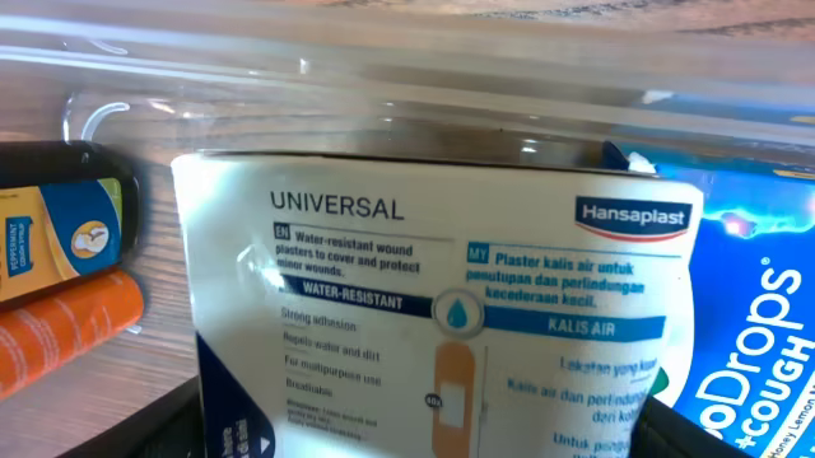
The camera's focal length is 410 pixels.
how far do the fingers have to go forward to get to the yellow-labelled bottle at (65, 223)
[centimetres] 6 cm
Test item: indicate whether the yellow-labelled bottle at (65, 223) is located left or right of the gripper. left
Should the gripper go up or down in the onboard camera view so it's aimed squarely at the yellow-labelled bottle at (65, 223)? up
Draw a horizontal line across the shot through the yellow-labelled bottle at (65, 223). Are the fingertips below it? yes
